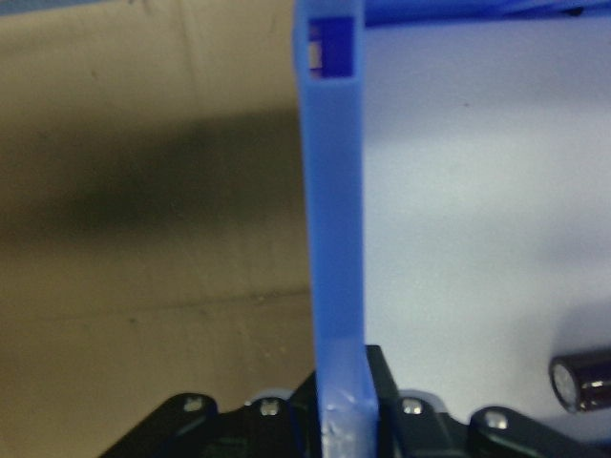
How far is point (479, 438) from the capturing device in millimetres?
99

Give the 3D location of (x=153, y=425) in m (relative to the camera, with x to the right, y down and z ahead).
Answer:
(-0.037, 0.046, 0.104)

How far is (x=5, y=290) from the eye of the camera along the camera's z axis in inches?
13.28

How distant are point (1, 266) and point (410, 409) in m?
0.338

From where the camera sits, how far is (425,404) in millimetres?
114

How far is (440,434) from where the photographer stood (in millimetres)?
103

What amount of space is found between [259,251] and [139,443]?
0.757 feet

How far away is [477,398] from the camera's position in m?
0.239

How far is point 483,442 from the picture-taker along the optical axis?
0.321 feet

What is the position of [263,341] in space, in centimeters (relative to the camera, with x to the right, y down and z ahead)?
(-3.7, 8.8, 34.8)

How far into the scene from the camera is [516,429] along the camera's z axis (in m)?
0.102

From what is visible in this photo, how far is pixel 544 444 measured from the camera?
0.098m

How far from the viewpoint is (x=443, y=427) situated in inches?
4.14

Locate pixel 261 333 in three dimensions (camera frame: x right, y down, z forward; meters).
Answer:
(-0.038, 0.082, 0.347)
